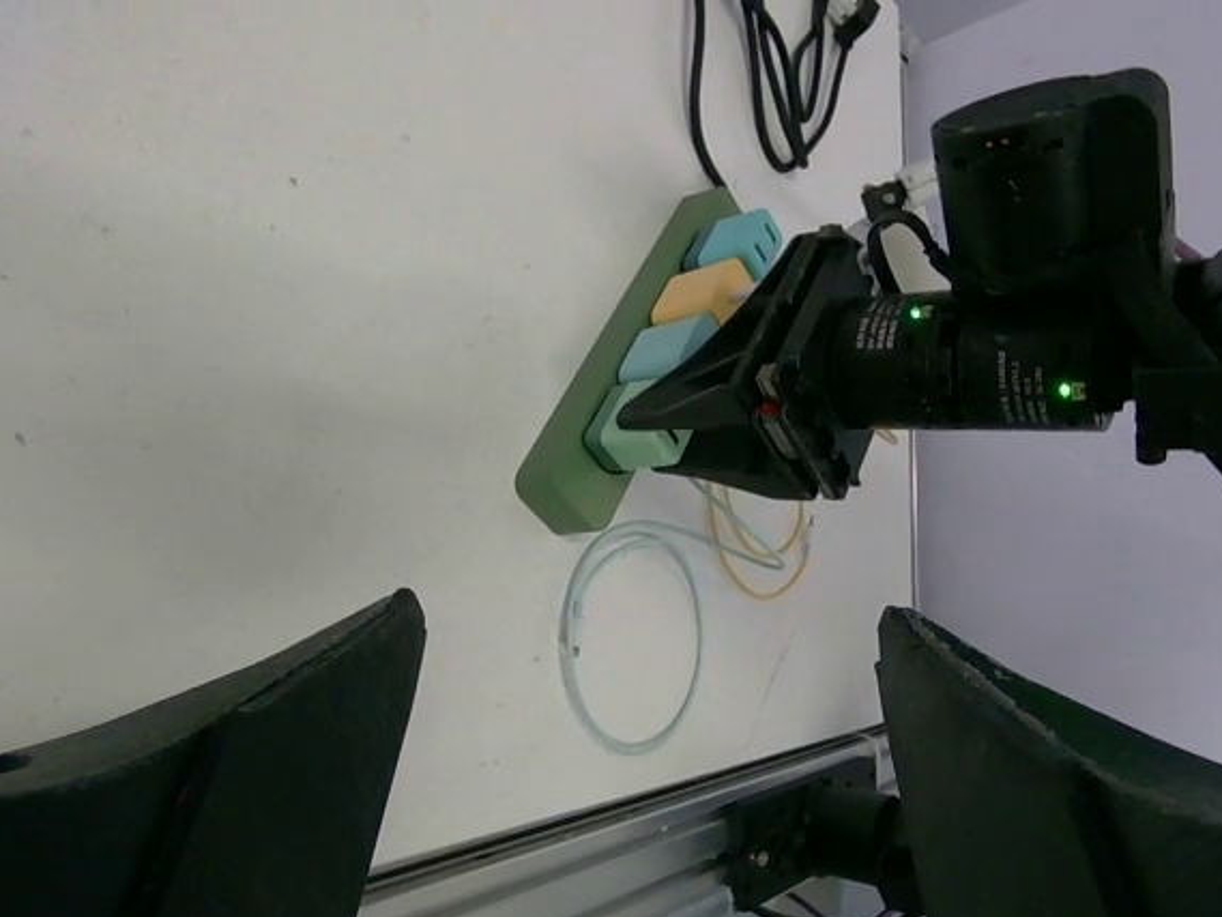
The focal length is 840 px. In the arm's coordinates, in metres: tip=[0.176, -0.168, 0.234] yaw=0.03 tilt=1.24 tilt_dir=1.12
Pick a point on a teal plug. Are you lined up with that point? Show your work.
Teal plug: at (621, 449)
Where the gripper would land if lowered vertically: (139, 611)
Error right in the picture ≈ 0.187 m
Error up in the picture ≈ 0.081 m
Picture right, in the arm's axes = (cos(yaw), sin(yaw)) = (cos(0.03), sin(0.03)) = (1.000, 0.030)
Picture up, in the arm's axes = (-sin(yaw), cos(yaw)) = (-0.030, 1.000)
Move = error right * picture right + error up * picture up = 0.187 * (1.000, 0.030) + 0.081 * (-0.030, 1.000) = (0.185, 0.087) m
Goal = tip + move = (0.176, -0.168) + (0.185, 0.087) = (0.361, -0.081) m
Length of the move = sqrt(0.185^2 + 0.087^2) = 0.204 m
Lined up (within 0.02 m)? 0.204 >= 0.02, so no
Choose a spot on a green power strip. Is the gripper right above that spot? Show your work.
Green power strip: at (563, 484)
Where the gripper would land if lowered vertically: (139, 611)
Error right in the picture ≈ 0.170 m
Error up in the picture ≈ 0.064 m
Picture right, in the arm's axes = (cos(yaw), sin(yaw)) = (cos(0.03), sin(0.03)) = (1.000, 0.030)
Picture up, in the arm's axes = (-sin(yaw), cos(yaw)) = (-0.030, 1.000)
Move = error right * picture right + error up * picture up = 0.170 * (1.000, 0.030) + 0.064 * (-0.030, 1.000) = (0.168, 0.069) m
Goal = tip + move = (0.176, -0.168) + (0.168, 0.069) = (0.344, -0.099) m
Length of the move = sqrt(0.168^2 + 0.069^2) = 0.182 m
Lined up (within 0.02 m)? 0.182 >= 0.02, so no
